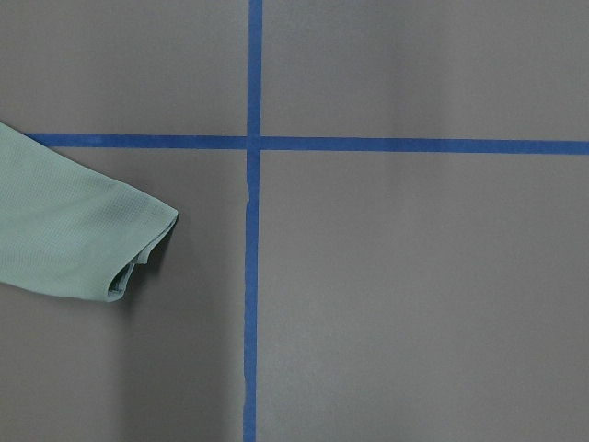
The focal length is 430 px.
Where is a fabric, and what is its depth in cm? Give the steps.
Location: (78, 227)
Endpoints: (30, 290), (89, 169)
Size in pixels = sqrt((89 - 30)^2 + (290 - 169)^2) = 135 px
True size ≈ 10.6 cm
Distance from the camera = focal length * true size / size in pixels = 430 * 10.6 / 135 = 33.8 cm
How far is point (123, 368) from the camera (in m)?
0.338
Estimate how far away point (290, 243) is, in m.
0.330
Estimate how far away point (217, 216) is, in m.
0.329
